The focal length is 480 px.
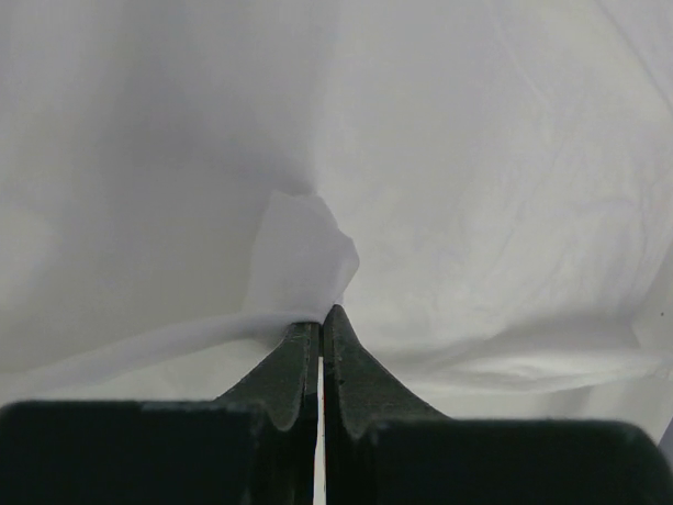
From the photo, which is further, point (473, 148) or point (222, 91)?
point (473, 148)

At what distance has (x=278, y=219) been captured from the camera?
0.263m

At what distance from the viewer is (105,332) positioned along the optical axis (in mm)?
244

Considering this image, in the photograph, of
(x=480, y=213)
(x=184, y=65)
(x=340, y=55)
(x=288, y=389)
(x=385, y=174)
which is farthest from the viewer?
(x=480, y=213)

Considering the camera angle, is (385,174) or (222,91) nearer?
(222,91)

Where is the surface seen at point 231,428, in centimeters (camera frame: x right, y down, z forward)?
(-0.7, 1.2, 3.3)

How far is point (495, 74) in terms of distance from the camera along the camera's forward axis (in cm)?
31.2

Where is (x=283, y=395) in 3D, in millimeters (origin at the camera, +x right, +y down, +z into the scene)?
(-9, 23, 77)

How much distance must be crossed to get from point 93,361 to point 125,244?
6.5 cm

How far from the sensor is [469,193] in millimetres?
337

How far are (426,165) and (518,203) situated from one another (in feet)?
0.331

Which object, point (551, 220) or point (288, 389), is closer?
point (288, 389)

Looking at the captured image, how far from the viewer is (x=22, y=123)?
19.8cm

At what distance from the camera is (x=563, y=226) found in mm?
404

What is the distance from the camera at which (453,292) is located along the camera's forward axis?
1.196 ft

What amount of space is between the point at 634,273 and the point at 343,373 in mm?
502

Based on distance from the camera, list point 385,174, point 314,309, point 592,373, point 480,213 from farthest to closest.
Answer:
point 592,373, point 480,213, point 385,174, point 314,309

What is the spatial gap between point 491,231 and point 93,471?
35.8 cm

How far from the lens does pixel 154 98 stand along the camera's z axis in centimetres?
21.9

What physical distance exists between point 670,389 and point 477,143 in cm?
54.4

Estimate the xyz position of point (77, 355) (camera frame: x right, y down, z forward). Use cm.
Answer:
(-13.4, 5.3, 24.0)

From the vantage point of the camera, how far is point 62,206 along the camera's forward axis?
215 mm

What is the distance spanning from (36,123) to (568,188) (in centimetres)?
37.0
